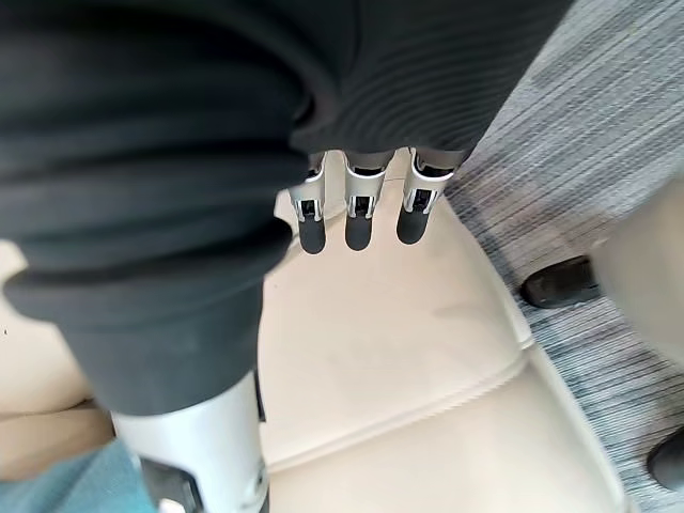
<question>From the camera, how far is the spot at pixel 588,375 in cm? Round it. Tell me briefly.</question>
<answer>52 centimetres from the camera.</answer>
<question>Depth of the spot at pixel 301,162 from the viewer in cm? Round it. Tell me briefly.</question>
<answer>Somewhere near 6 centimetres.</answer>
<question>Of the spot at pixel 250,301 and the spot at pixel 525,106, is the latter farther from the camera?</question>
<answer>Yes.</answer>
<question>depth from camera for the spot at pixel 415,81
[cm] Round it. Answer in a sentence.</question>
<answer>It's 7 centimetres away.</answer>
